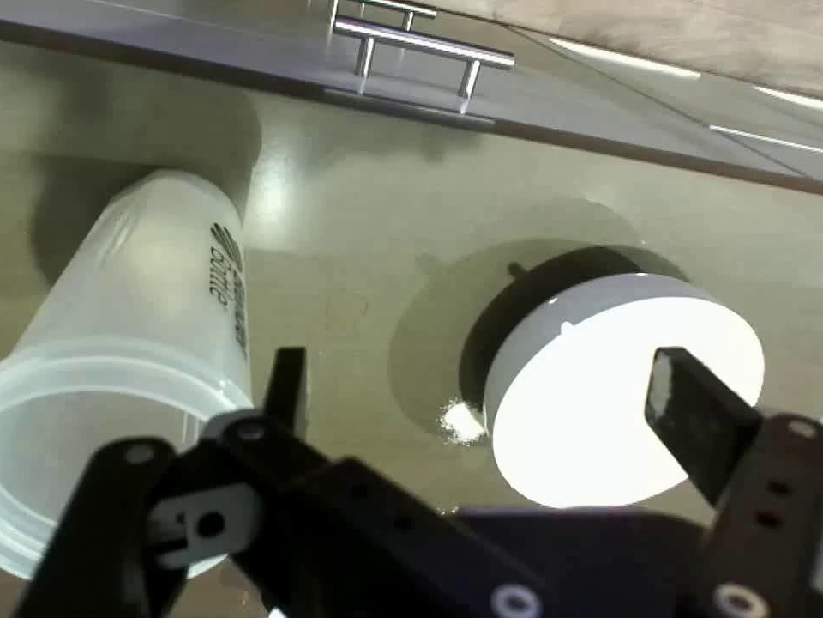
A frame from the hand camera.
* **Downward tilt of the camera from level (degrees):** 55
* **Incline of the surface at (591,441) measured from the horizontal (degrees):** 10
